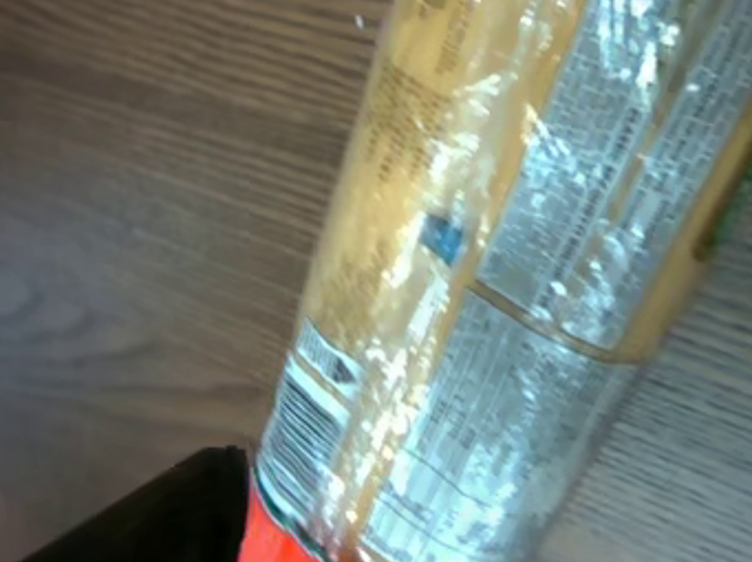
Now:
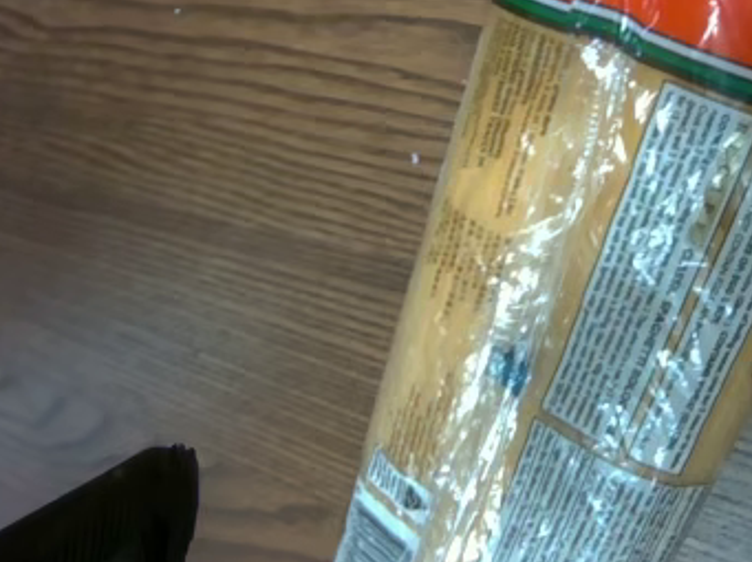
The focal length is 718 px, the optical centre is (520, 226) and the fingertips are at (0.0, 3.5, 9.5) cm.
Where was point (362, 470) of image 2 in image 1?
[292, 344]
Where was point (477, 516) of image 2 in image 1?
[406, 389]
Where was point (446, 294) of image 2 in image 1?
[382, 157]
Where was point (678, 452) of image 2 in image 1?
[611, 327]
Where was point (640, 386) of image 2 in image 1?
[576, 256]
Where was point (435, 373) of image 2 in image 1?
[367, 241]
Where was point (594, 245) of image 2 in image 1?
[536, 105]
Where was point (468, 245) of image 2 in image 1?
[406, 105]
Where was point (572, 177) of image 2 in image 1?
[517, 29]
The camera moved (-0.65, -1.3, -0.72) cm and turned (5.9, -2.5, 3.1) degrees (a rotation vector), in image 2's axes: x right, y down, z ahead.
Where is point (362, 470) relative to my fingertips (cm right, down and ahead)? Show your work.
In image 1: (292, 344)
Lens distortion: small
With the camera's turn undone = (292, 344) rotated by (-5.9, 2.5, -3.1) degrees = (330, 431)
Shift in y = 431 − 470 = -39 px
Pixels from centre = 431 − 226 = 205 px
Depth = (focal length × move down − pixels from centre × move ahead) ÷ shift = (718 × (-1.3) − 205 × (-0.72)) ÷ (-39) = (-933.4 − (-147.6)) ÷ (-39) = -785.8 ÷ (-39) = 20.1 cm
Right of the camera = (x − centre x) × depth ÷ focal length = (362 − 520) × 20.1 ÷ 718 = -4.4 cm
Down from the camera = (y − centre y) × depth ÷ focal length = (470 − 226) × 20.1 ÷ 718 = 6.8 cm
Offset = (right, down, depth) − fingertips = (-4.4, 6.8, 20.1) − (0.0, 3.5, 9.5) = (-4.4, 3.3, 10.6) cm
Is that point where the fingertips would close? no
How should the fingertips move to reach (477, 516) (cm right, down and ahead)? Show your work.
In image 1: (406, 389)
Lens distortion: small
With the camera's turn undone = (406, 389) rotated by (-5.9, 2.5, -3.1) degrees = (446, 473)
Shift in y = 473 − 516 = -43 px
Pixels from centre = 473 − 226 = 247 px
Depth = (focal length × move down − pixels from centre × move ahead) ÷ shift = (718 × (-1.3) − 247 × (-0.72)) ÷ (-43) = (-933.4 − (-177.84)) ÷ (-43) = -755.56 ÷ (-43) = 17.6 cm
Right of the camera = (x − centre x) × depth ÷ focal length = (477 − 520) × 17.6 ÷ 718 = -1.1 cm
Down from the camera = (y − centre y) × depth ÷ focal length = (516 − 226) × 17.6 ÷ 718 = 7.1 cm
Offset = (right, down, depth) − fingertips = (-1.1, 7.1, 17.6) − (0.0, 3.5, 9.5) = (-1.1, 3.6, 8.1) cm
Is that point where the fingertips would close? no
